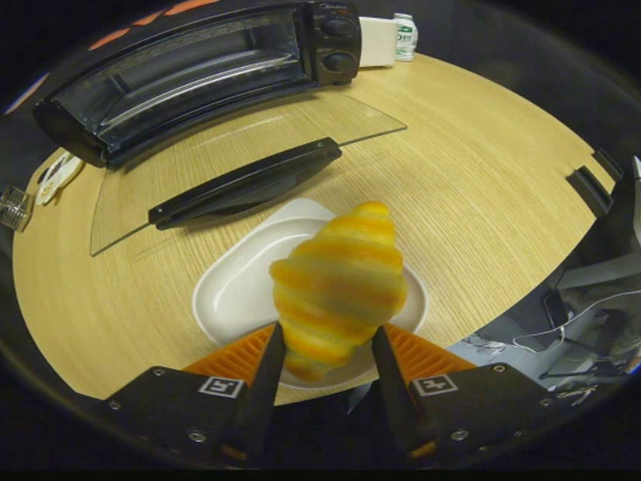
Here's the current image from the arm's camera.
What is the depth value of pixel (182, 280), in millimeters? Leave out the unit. 185
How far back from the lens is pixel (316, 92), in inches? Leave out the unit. 10.8
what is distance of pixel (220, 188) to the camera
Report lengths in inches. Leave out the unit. 6.5
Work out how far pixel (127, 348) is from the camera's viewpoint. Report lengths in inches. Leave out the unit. 6.4
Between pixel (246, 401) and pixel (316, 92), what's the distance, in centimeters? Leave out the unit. 34.9
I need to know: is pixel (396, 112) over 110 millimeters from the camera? yes
